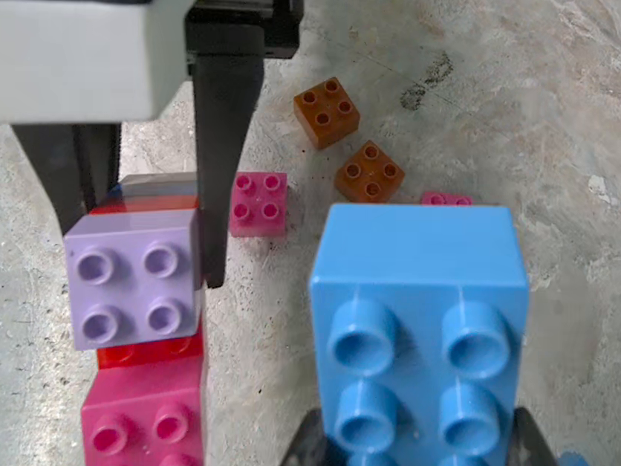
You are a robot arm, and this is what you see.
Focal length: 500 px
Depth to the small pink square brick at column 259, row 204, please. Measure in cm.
30.1 cm
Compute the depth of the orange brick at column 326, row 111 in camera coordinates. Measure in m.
0.313 m
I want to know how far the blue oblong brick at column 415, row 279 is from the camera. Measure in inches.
3.0 in
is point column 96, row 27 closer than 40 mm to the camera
No
